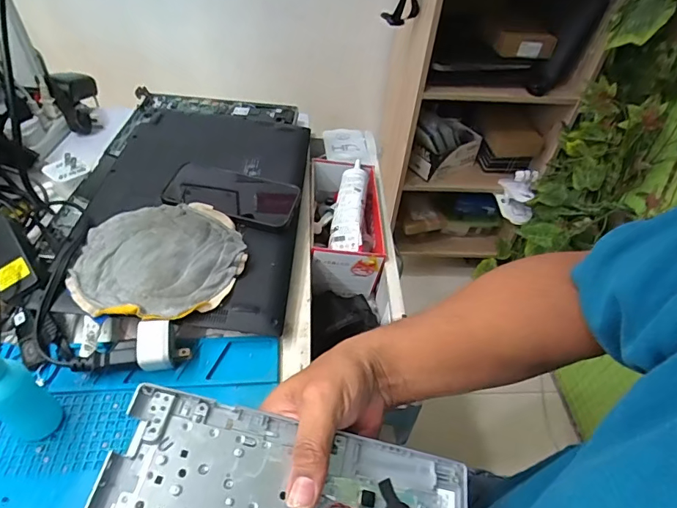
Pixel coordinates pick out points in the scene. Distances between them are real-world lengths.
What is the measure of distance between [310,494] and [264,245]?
10.68 inches

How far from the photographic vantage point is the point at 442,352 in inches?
13.64

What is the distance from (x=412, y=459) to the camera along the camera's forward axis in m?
0.31

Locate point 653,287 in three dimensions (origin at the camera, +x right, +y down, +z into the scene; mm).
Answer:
(191, 21, 268)

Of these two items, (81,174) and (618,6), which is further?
(618,6)

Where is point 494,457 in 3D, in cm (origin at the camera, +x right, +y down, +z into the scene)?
(43.8, 56.9, 121.5)

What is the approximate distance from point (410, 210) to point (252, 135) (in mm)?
828

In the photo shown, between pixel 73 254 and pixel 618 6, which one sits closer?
pixel 73 254

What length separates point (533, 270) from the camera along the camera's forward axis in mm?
381

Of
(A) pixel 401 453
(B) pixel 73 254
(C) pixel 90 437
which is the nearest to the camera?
(A) pixel 401 453

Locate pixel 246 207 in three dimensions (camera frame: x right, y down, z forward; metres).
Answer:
(-0.113, -0.057, 0.540)

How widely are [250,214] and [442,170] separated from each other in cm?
82.6

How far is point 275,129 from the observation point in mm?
649

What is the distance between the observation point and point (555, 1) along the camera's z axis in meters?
0.94

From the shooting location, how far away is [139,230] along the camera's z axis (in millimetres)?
463

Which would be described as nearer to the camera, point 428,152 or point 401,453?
point 401,453

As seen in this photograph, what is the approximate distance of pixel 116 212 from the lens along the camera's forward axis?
0.50 metres

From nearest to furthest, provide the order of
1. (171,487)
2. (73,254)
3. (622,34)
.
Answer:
(171,487)
(73,254)
(622,34)

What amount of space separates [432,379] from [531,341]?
8.7cm

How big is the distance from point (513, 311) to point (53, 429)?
39.2 cm

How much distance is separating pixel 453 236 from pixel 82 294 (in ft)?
4.07

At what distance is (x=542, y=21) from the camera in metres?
1.01

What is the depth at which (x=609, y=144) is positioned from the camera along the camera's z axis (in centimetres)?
97.8
